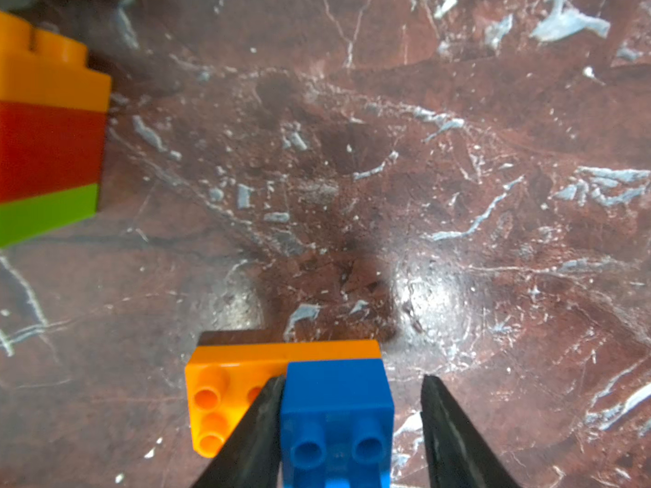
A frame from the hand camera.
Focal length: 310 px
### fingertips—the blue brick seen at <337, 418> distance?
13 mm

